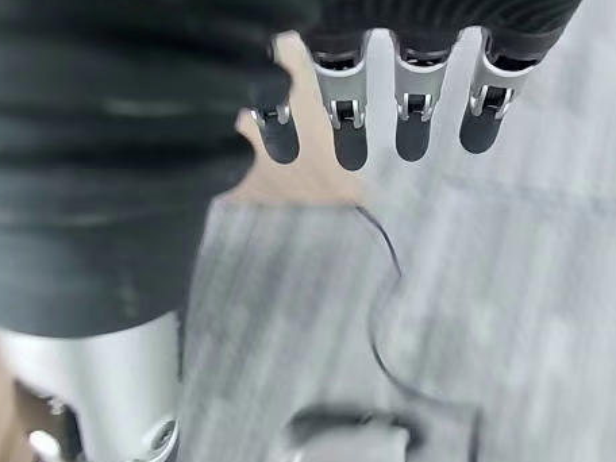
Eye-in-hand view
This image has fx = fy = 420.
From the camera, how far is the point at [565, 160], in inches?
The distance from the camera to the point at [565, 160] is 25.4 inches.

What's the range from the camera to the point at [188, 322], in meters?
The point at [188, 322] has a depth from the camera of 0.718 meters.

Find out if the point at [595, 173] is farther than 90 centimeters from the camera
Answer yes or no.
no

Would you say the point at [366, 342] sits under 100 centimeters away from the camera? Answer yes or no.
yes

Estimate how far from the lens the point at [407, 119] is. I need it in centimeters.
The camera is separated from the point at [407, 119] by 17.2 centimeters.

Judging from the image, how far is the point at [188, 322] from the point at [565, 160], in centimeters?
The distance from the point at [188, 322] to the point at [565, 160] is 65.8 centimeters.

